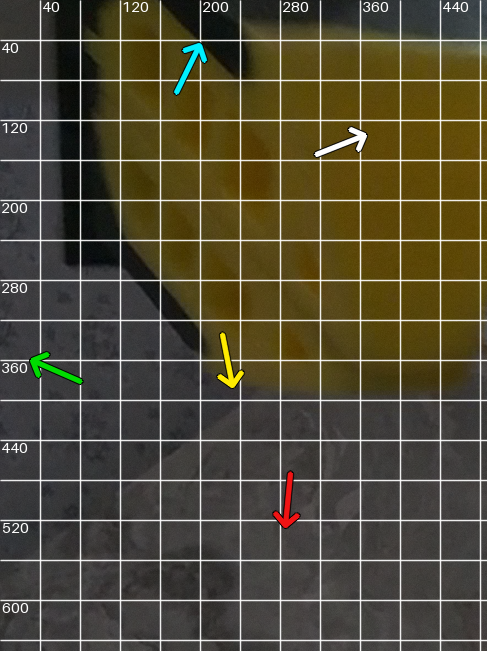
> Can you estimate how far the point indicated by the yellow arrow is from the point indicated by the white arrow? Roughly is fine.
0.70m.
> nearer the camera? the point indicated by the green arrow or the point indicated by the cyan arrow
The point indicated by the cyan arrow.
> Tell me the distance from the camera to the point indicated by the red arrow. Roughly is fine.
0.55m.
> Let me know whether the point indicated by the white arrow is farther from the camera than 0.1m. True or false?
False.
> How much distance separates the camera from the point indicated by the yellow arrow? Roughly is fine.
0.77m.
